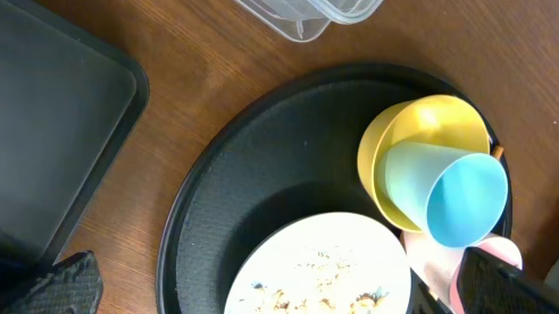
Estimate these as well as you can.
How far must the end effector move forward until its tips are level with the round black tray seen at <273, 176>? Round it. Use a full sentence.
Counting only the direction the gripper points, the round black tray seen at <273, 176> is ahead of the jaw tips by 8 in.

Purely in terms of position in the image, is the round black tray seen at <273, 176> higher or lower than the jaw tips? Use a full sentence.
The round black tray seen at <273, 176> is higher in the image.

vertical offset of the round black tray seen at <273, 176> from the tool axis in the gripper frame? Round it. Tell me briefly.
Move the gripper 4 in down.

